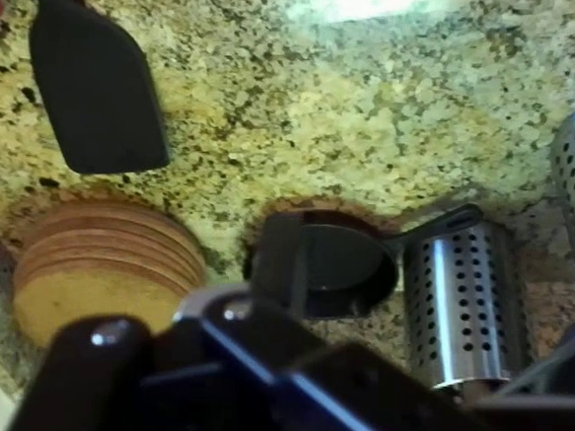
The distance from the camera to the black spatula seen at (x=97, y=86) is 605 millimeters.
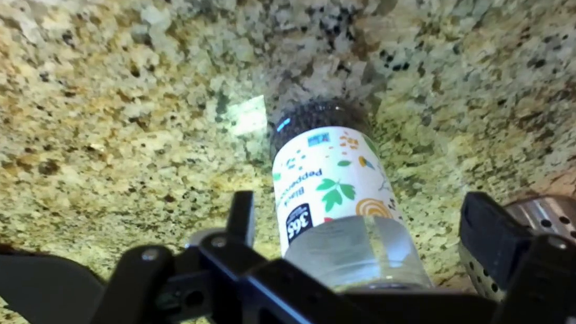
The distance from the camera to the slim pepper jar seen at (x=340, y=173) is 199 millimeters.
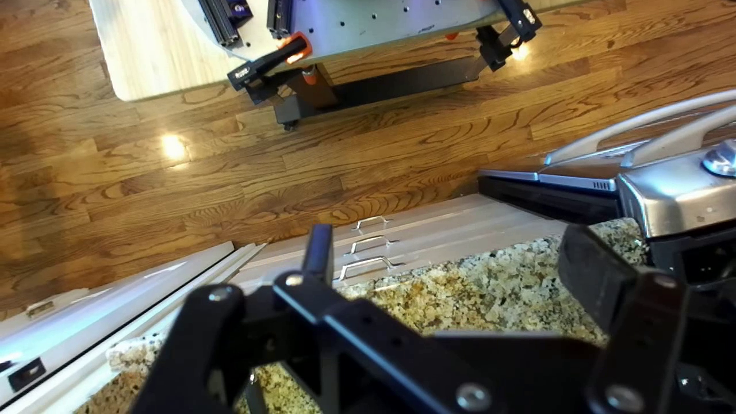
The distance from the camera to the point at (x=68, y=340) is 767 millimeters.
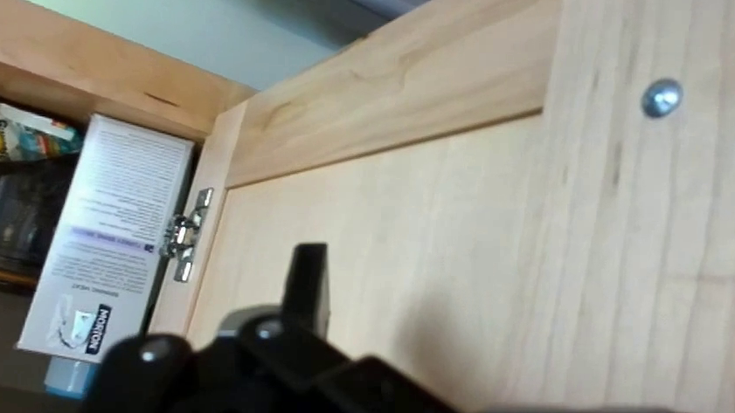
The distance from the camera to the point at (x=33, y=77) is 398 millimeters.
